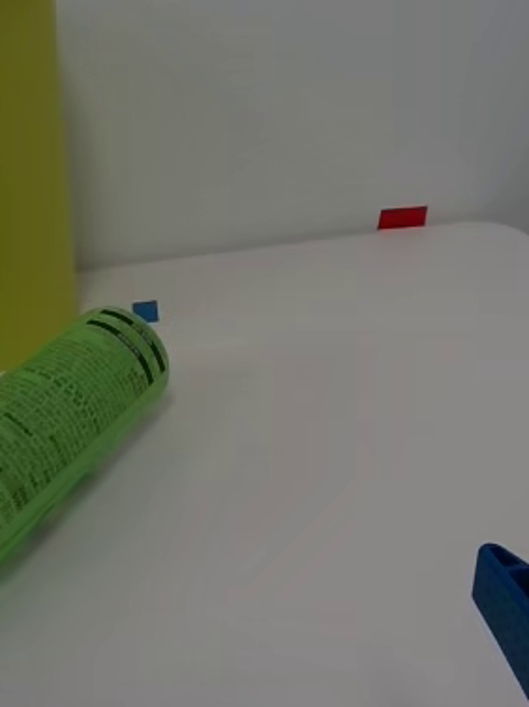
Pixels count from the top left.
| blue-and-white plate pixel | blue-and-white plate not found |
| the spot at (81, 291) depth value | 58.5 cm |
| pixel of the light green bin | not found |
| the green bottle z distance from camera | 30.5 cm |
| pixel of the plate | no plate visible |
